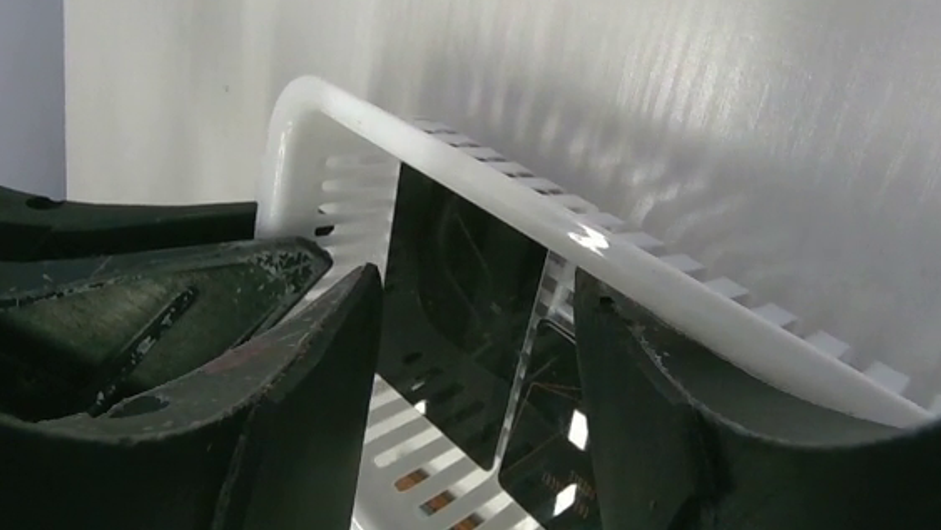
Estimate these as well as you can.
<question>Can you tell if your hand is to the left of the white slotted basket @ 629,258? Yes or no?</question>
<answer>Yes.</answer>
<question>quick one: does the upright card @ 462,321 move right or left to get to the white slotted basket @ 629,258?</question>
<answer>Right.</answer>
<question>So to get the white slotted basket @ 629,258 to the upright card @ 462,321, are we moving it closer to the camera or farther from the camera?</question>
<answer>Farther.</answer>
